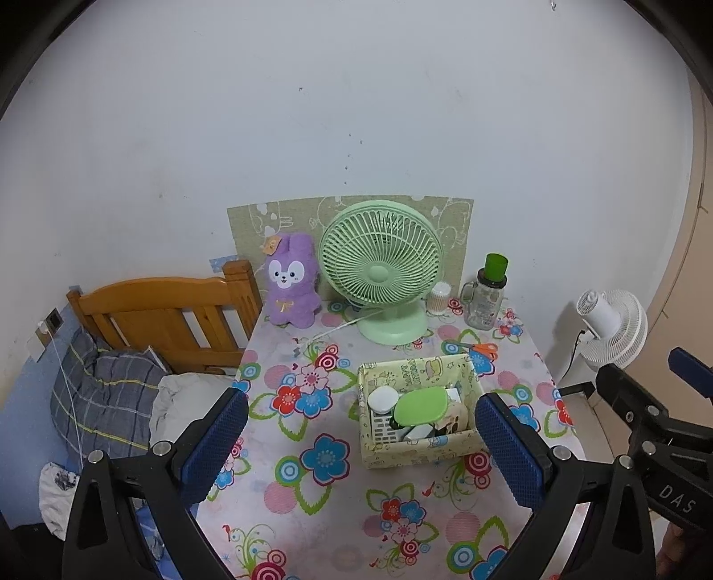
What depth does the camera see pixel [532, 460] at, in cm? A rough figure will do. ~6 centimeters
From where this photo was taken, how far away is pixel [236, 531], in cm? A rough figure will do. ~30 centimeters
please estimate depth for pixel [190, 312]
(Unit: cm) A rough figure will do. ~78 centimeters
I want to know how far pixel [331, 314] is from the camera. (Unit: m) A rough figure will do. ~0.72 meters
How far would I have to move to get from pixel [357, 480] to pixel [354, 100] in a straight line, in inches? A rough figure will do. ~28 inches
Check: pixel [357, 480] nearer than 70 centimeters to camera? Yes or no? yes
